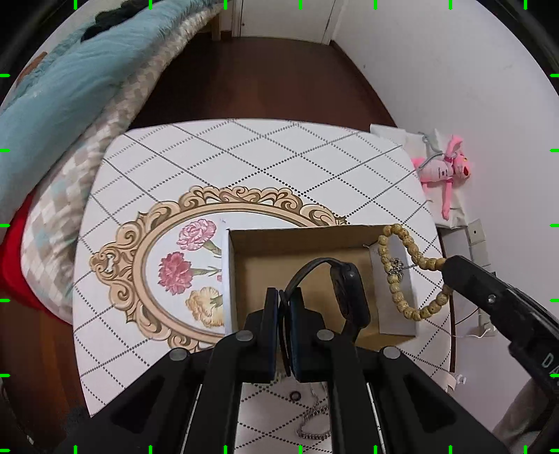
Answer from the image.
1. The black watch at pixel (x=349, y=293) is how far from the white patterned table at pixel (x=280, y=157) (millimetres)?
Roughly 238 mm in a straight line.
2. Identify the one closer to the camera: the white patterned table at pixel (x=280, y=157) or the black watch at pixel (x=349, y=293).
That's the black watch.
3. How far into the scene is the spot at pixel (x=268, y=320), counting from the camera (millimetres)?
It's 93 mm away.
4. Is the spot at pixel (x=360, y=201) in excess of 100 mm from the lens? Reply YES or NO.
YES
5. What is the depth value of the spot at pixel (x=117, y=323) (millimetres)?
Looks like 185 mm.
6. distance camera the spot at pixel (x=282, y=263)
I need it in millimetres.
About 239 mm from the camera.
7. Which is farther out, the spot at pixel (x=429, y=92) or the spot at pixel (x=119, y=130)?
The spot at pixel (x=429, y=92) is further.
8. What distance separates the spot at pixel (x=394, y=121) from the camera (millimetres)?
The spot at pixel (x=394, y=121) sits about 948 mm away.
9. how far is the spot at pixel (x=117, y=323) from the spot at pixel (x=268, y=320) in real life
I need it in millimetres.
Roughly 221 mm.
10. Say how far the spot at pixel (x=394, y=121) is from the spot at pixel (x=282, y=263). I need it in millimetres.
Somewhere around 1165 mm.
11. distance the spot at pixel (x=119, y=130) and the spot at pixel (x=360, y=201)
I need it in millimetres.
Straight line: 477 mm.
